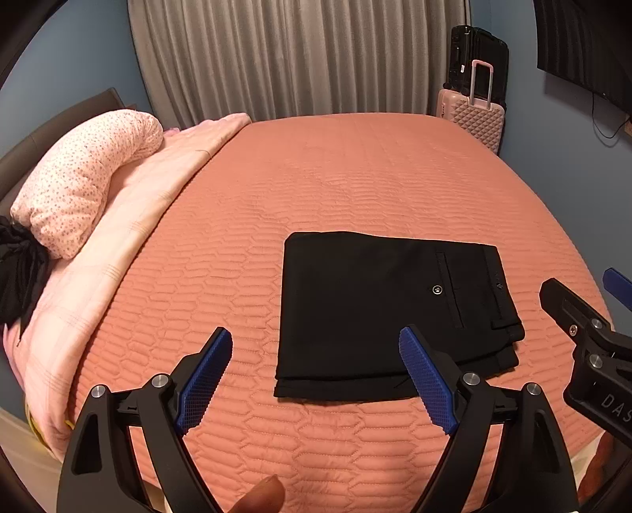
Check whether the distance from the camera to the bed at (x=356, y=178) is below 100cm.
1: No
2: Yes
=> 2
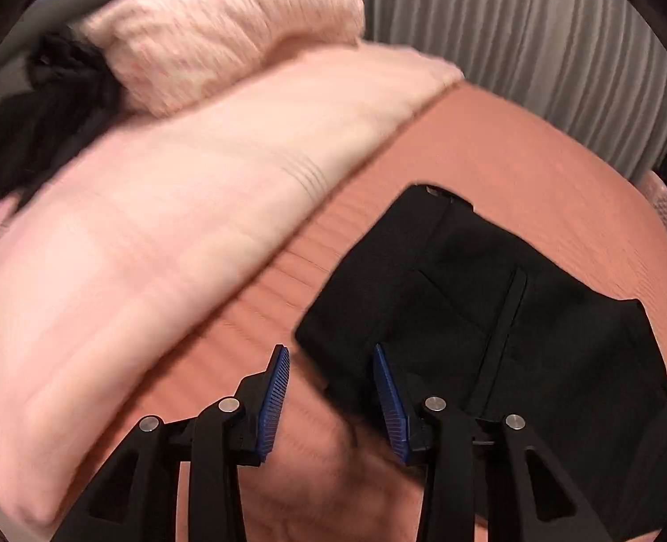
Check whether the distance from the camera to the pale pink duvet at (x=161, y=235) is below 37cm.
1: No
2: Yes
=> 2
